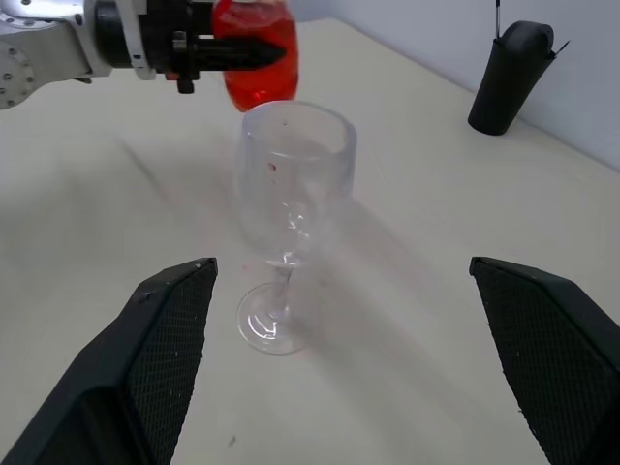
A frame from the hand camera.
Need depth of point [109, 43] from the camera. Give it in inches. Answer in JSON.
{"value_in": 11.2}
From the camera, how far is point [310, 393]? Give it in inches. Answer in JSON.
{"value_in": 10.6}
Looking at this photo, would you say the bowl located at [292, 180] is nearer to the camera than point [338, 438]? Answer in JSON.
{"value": true}
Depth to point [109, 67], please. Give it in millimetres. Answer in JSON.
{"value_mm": 305}
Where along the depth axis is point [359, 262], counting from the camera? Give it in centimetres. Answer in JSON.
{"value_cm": 36.4}
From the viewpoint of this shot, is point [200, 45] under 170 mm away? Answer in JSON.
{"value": false}
